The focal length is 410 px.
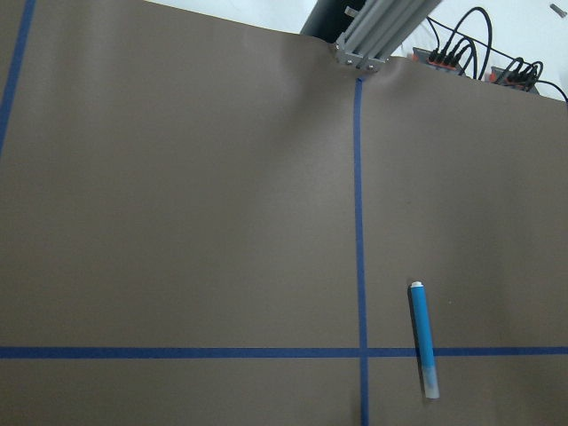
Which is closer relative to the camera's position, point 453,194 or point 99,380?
point 99,380

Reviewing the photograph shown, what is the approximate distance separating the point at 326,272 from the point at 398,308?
10.2 centimetres

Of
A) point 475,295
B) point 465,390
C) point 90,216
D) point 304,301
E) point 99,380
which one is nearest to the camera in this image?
point 99,380

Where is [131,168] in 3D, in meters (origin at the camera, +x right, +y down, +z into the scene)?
(-0.163, -0.050, 0.442)

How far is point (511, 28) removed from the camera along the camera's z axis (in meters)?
0.86

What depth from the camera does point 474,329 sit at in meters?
0.53

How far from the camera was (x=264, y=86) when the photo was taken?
51.7cm

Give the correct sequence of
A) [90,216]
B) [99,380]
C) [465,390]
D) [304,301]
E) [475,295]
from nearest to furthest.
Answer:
[99,380] → [90,216] → [304,301] → [465,390] → [475,295]

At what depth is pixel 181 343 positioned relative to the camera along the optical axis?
41.6 cm

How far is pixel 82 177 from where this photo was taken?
424mm

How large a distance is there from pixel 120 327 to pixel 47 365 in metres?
0.07

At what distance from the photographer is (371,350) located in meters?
0.48

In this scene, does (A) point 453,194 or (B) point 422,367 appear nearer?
(B) point 422,367

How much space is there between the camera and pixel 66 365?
0.38 meters

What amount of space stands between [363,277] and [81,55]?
40.9cm

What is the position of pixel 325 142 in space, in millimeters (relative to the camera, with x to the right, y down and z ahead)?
(53, -92, 526)

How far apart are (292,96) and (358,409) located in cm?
38.1

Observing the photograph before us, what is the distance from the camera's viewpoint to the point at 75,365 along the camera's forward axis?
0.38m

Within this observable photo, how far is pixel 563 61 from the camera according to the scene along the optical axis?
892 millimetres

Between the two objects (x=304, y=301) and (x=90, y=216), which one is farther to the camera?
(x=304, y=301)

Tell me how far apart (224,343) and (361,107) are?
34.8 cm

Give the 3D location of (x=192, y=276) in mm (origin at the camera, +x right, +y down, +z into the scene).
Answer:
(-97, 65, 435)

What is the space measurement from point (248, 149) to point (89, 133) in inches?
6.83
